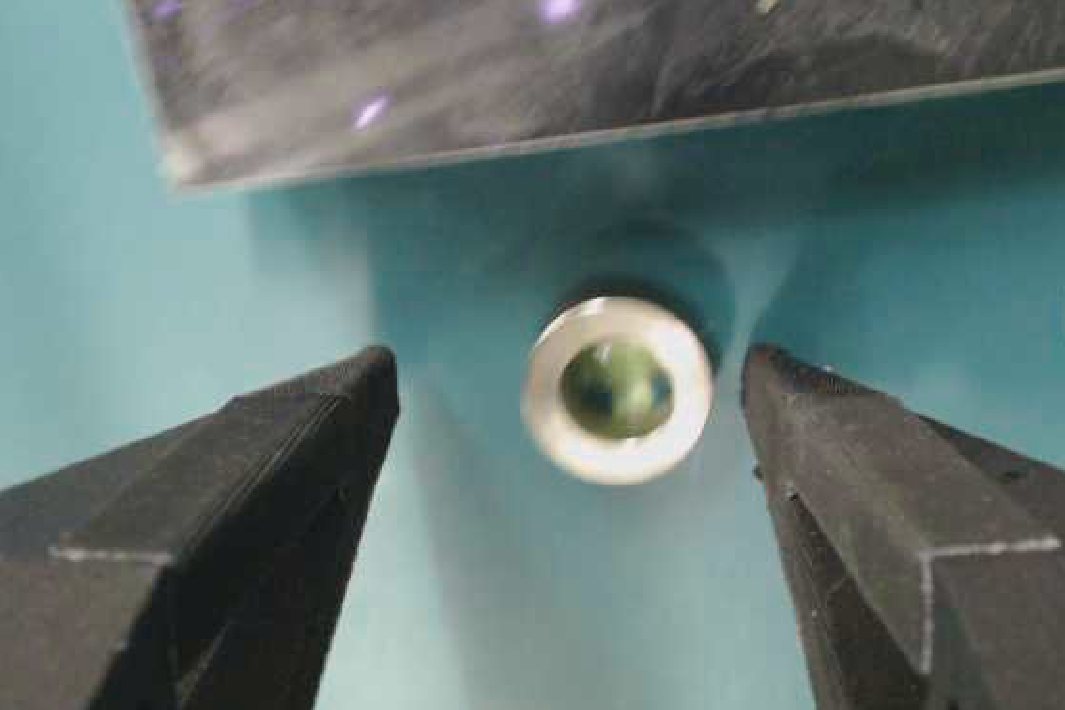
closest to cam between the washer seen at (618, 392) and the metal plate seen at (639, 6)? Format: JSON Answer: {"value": "metal plate"}
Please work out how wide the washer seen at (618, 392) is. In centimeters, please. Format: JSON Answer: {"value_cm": 2.5}
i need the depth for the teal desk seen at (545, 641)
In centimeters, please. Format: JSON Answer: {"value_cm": 18.5}
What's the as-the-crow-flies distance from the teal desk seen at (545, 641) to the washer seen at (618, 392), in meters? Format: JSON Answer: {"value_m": 0.043}
